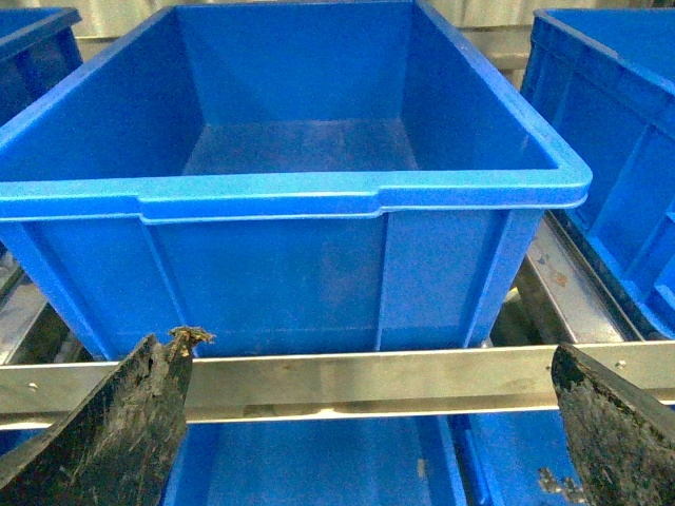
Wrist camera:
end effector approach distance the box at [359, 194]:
0.116 m
